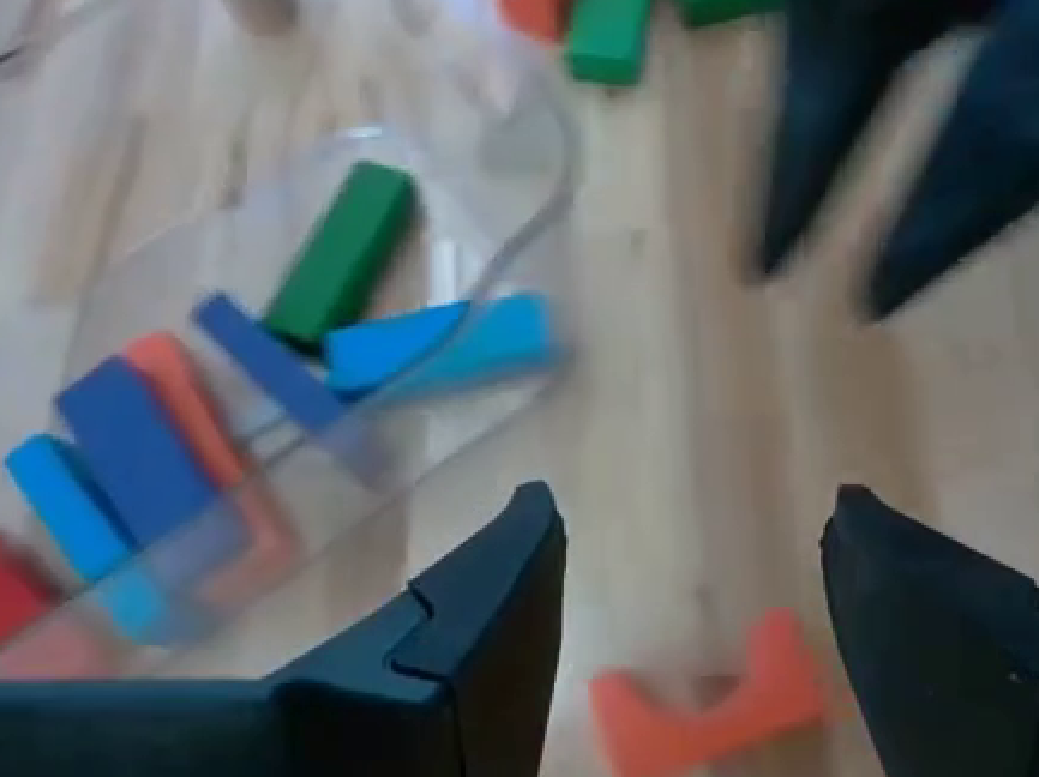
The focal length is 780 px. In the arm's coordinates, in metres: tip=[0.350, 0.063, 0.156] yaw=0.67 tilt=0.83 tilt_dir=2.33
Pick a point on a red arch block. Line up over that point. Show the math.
Red arch block: at (663, 742)
Where the gripper would land: (698, 670)
Error right in the picture ≈ -0.010 m
Error up in the picture ≈ -0.021 m
Picture right, in the arm's axes = (cos(yaw), sin(yaw)) = (cos(0.67), sin(0.67)) = (0.784, 0.621)
Picture up, in the arm's axes = (-sin(yaw), cos(yaw)) = (-0.621, 0.784)
Move = error right * picture right + error up * picture up = -0.010 * (0.784, 0.621) + (-0.021) * (-0.621, 0.784) = (0.005, -0.023) m
New position = tip + move = (0.350, 0.063) + (0.005, -0.023) = (0.355, 0.040) m
Distance to move = sqrt(0.005^2 + (-0.023)^2) = 0.024 m
Already lined up (within 0.02 m)? 0.024 >= 0.02, so no
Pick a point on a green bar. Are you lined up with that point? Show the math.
Green bar: at (320, 300)
Where the gripper would land: (698, 670)
Error right in the picture ≈ -0.126 m
Error up in the picture ≈ 0.121 m
Picture right, in the arm's axes = (cos(yaw), sin(yaw)) = (cos(0.67), sin(0.67)) = (0.784, 0.621)
Picture up, in the arm's axes = (-sin(yaw), cos(yaw)) = (-0.621, 0.784)
Move = error right * picture right + error up * picture up = -0.126 * (0.784, 0.621) + 0.121 * (-0.621, 0.784) = (-0.174, 0.017) m
New position = tip + move = (0.350, 0.063) + (-0.174, 0.017) = (0.176, 0.080) m
Distance to move = sqrt((-0.174)^2 + 0.017^2) = 0.175 m
Lined up (within 0.02 m)? 0.175 >= 0.02, so no
